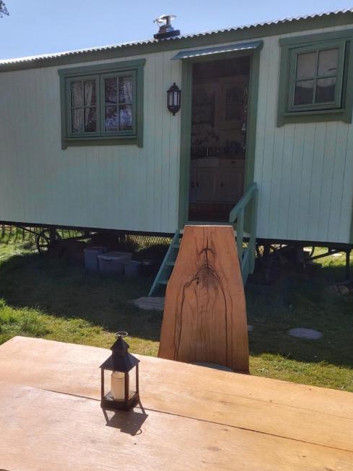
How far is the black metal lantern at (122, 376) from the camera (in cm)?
152.4
